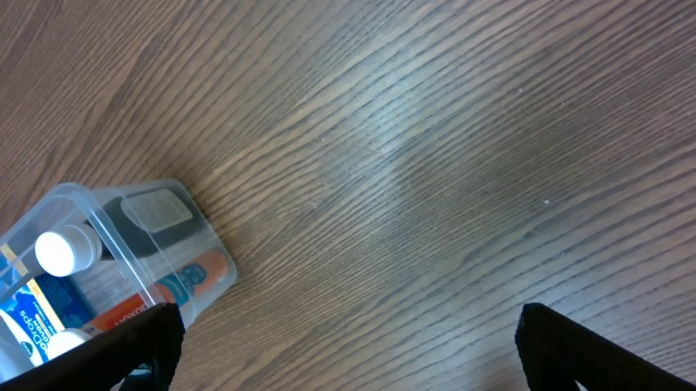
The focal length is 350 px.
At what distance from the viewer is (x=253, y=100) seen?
28.0 centimetres

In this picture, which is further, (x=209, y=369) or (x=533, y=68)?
(x=209, y=369)

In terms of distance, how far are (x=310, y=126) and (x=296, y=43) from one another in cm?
6.1

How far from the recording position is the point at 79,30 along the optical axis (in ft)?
1.021

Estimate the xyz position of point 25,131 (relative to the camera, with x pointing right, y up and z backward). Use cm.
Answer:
(-32.5, 6.3, -35.5)

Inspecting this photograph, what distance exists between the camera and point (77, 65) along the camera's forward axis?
319mm

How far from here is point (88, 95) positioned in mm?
324

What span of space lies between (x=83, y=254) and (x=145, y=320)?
175 millimetres

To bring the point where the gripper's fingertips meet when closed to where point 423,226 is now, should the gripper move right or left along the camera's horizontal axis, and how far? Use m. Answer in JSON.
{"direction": "right", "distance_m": 0.059}

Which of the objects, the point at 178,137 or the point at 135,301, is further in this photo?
the point at 178,137

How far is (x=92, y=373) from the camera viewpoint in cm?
6.5

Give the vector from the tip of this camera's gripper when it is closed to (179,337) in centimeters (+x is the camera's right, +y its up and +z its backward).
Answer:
(-4.5, -0.5, -0.2)

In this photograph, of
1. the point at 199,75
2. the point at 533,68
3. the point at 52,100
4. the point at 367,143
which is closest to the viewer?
the point at 533,68

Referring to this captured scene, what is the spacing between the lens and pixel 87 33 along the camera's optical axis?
1.015ft

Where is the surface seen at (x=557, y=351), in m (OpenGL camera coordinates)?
(0.047, -0.035, -0.077)

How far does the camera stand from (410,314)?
0.930 ft

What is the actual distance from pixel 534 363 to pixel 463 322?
0.657 ft

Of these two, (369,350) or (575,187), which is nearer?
(575,187)

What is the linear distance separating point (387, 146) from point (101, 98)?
0.267 metres

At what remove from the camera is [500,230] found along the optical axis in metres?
0.251

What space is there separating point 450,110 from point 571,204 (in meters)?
0.102

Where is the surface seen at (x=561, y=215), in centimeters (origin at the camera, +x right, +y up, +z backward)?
(14.7, -1.5, -23.8)

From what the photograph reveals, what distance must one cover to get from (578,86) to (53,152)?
0.459 meters

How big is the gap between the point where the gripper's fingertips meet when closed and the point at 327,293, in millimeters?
212

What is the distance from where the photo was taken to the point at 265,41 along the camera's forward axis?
0.876 feet

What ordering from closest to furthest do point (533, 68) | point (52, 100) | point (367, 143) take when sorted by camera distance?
point (533, 68), point (367, 143), point (52, 100)

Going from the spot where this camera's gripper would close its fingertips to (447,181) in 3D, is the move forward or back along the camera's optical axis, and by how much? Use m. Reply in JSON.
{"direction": "forward", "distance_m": 0.158}
